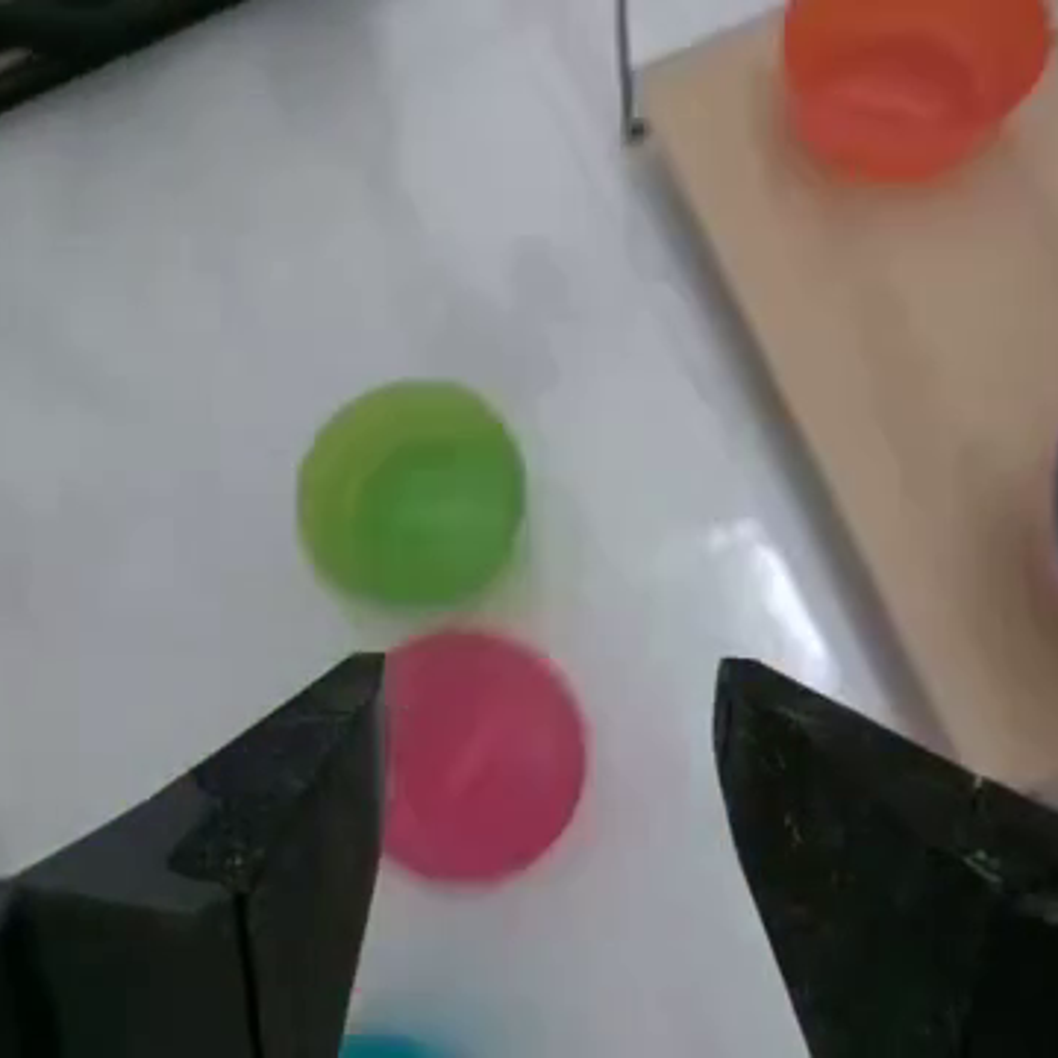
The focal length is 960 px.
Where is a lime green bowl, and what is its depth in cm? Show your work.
Position in the image: (412, 474)
Edges: (301, 493), (524, 493)
Apparent span = 524 - 301 = 223 px
True span ≈ 12.2 cm
Distance = focal length · true span / apparent span = 960 · 12.2 / 223 = 52.5 cm
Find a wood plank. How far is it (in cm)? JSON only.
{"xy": [941, 304], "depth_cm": 44.1}
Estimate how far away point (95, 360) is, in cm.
58.1
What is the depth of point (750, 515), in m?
0.487
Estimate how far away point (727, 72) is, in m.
0.489
